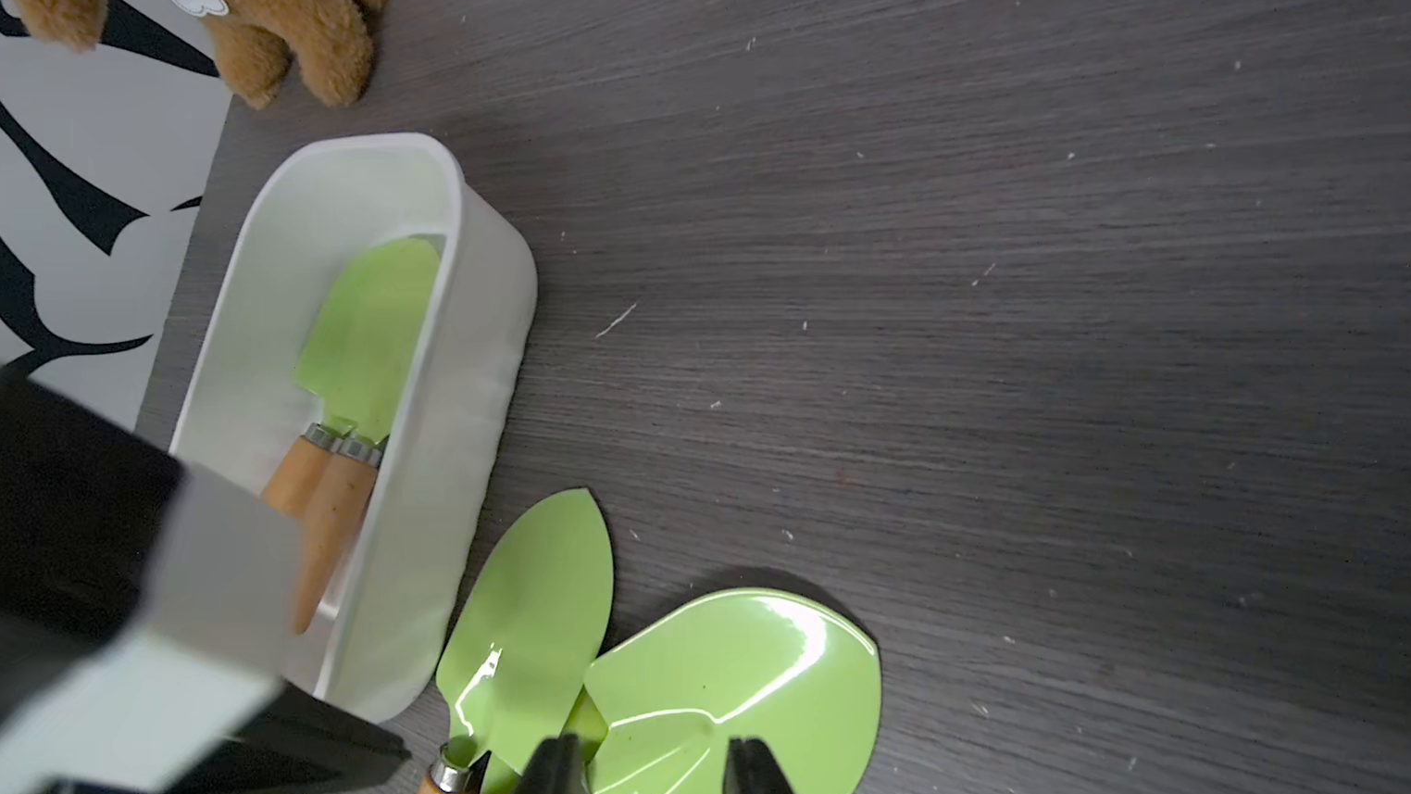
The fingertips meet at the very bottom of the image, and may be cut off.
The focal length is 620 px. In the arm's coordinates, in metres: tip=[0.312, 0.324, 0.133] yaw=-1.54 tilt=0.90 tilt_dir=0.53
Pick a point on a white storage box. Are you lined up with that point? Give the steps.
White storage box: at (358, 193)
Where the gripper would land, going straight down: (858, 695)
Gap right in the picture ≈ -0.215 m
Gap up in the picture ≈ 0.208 m
Picture right, in the arm's axes = (cos(yaw), sin(yaw)) = (cos(-1.54), sin(-1.54)) = (0.031, -1.000)
Picture up, in the arm's axes = (-sin(yaw), cos(yaw)) = (1.000, 0.031)
Move = gap right * picture right + gap up * picture up = -0.215 * (0.031, -1.000) + 0.208 * (1.000, 0.031) = (0.201, 0.221) m
Goal = tip + move = (0.312, 0.324) + (0.201, 0.221) = (0.513, 0.545) m
Length of the move = sqrt(0.201^2 + 0.221^2) = 0.299 m
Lined up (within 0.02 m)? 0.299 >= 0.02, so no
